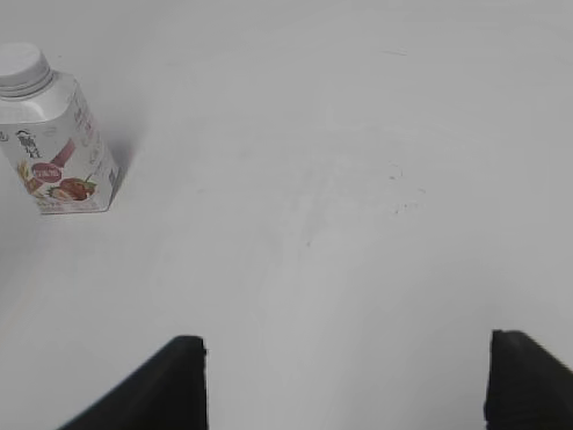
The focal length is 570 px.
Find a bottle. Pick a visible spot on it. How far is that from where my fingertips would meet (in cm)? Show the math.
Where the fingertips would meet: at (348, 376), depth ≈ 12.1 cm
Bottle: at (53, 138), depth ≈ 37.8 cm
Ahead = object depth - fingertip depth = 37.8 - 12.1 = 25.7 cm
Right of the fingertips ≈ -19.6 cm
Down from the fingertips ≈ -10.4 cm
Straight-line distance = sqrt(ahead^2 + right^2 + down^2) = sqrt(25.7^2 + (-19.6)^2 + (-10.4)^2) = 34.0 cm
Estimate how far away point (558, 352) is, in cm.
35.6
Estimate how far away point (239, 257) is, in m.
0.408
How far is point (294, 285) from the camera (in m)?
0.392
